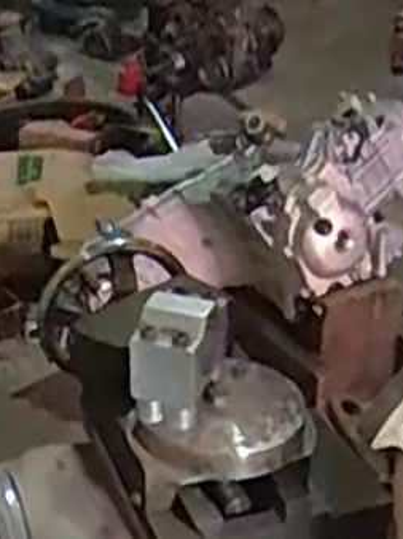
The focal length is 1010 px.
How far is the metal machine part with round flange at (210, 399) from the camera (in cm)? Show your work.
Opposite edges: (220, 296), (220, 482)
Physical span: about 11.6 cm
Apparent span = 482 - 296 = 186 px
Distance = focal length * physical span / apparent span = 1010 * 11.6 / 186 = 63.0 cm
